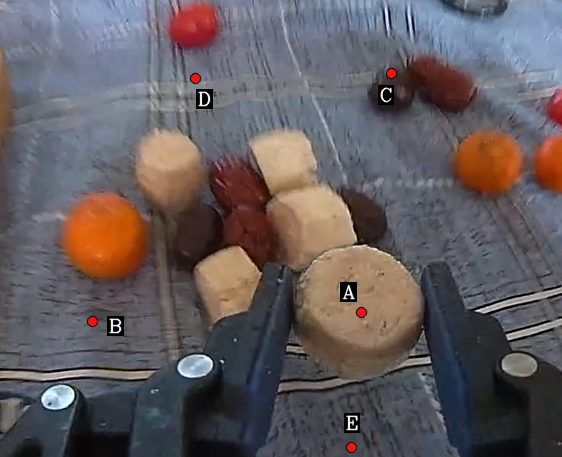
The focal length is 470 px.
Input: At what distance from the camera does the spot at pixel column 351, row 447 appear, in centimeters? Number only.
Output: 14.1
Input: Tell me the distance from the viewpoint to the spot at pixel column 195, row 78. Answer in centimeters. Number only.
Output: 25.1
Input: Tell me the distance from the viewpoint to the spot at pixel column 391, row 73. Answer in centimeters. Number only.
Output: 23.3
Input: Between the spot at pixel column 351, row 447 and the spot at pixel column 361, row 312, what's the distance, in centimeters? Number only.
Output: 6.4
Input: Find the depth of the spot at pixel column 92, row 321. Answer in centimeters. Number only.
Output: 16.4
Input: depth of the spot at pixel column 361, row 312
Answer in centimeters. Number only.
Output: 10.6
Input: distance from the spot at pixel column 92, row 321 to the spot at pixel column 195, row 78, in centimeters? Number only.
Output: 14.9
